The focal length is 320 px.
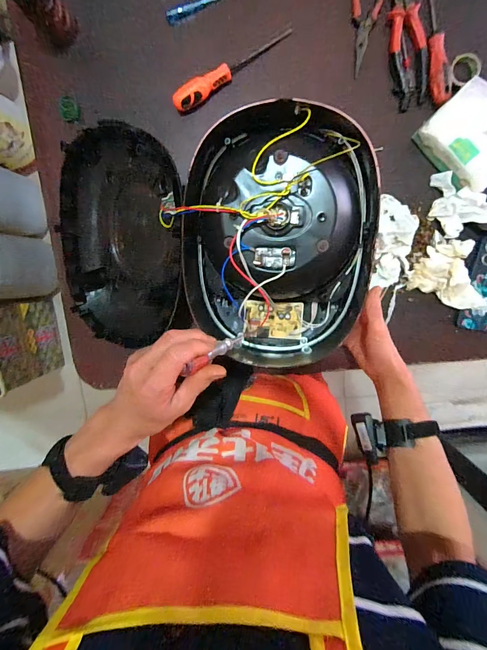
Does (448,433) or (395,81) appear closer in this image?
(395,81)

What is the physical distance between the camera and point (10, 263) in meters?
1.118

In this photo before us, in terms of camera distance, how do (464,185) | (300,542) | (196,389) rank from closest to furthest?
(300,542)
(196,389)
(464,185)

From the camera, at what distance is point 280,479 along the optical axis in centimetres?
36.1

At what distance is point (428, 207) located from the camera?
566 mm

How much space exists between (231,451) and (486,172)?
0.570 m

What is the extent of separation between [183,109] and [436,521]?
71.2cm

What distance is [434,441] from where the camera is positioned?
0.416m

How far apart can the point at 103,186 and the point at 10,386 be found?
38.03 inches

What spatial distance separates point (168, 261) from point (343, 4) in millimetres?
522

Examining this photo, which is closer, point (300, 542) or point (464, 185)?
point (300, 542)

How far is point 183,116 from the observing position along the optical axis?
0.575m

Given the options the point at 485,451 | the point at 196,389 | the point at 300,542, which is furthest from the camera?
the point at 485,451

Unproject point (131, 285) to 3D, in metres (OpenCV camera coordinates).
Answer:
(-0.208, -0.072, 0.599)

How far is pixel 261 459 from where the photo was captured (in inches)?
15.07

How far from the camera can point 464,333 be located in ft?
1.928

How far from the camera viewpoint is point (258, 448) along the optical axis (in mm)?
393

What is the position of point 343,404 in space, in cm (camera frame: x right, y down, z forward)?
(42.5, 33.9, 137.8)

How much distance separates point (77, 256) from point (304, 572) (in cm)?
59.0

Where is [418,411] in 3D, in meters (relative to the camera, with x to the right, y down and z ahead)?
(0.234, 0.116, 0.433)

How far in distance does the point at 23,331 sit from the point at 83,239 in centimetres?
82.0

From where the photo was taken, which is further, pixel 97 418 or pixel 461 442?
pixel 461 442

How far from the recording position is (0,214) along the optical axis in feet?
3.545
